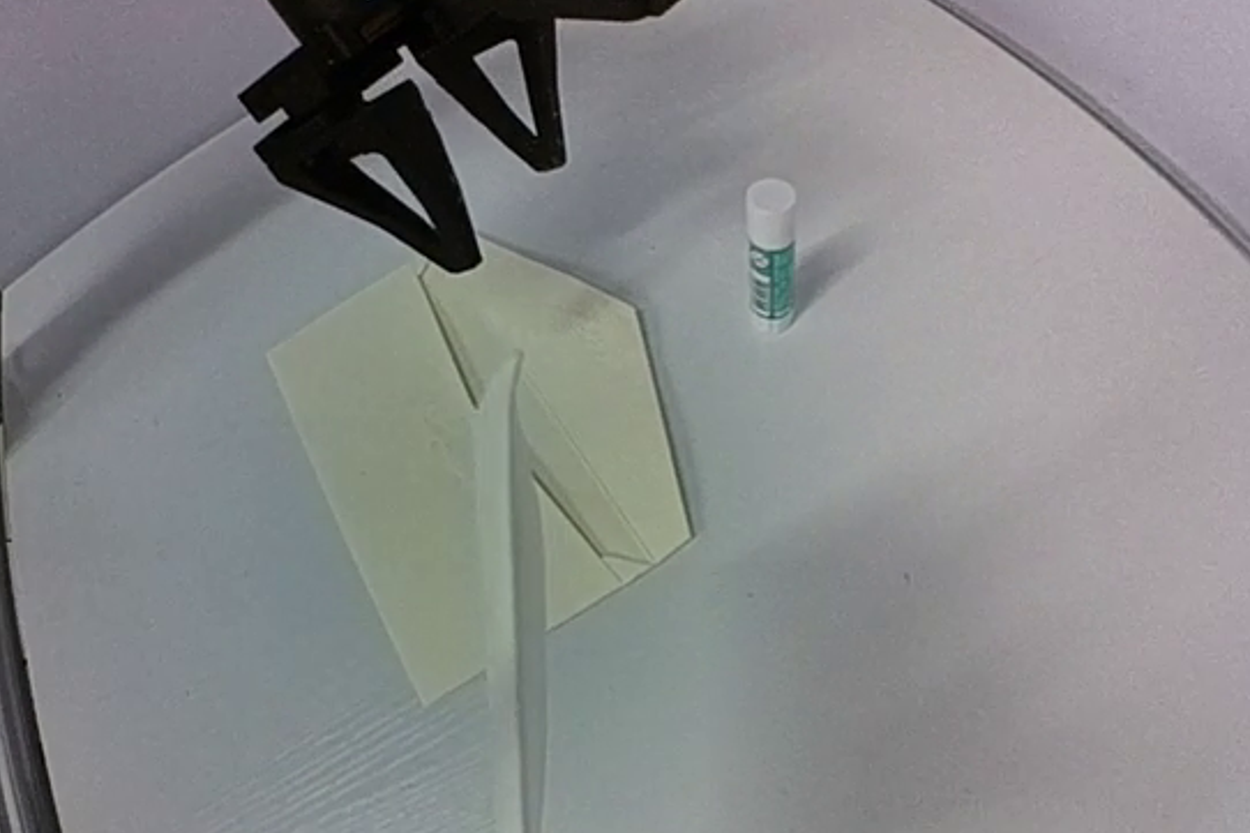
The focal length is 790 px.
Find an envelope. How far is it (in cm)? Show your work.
Location: (381, 379)
Endpoints: (338, 522), (651, 374)
Size in pixels = √((651 − 338)² + (522 − 374)²) = 346 px
Actual size ≈ 15.9 cm
Depth = focal length × actual size ÷ size in pixels = 790 × 15.9 ÷ 346 = 36.3 cm
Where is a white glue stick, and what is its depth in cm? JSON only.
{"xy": [771, 199], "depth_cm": 27.8}
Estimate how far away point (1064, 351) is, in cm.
30.9
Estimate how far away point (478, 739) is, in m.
0.31
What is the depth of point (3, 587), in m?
0.40
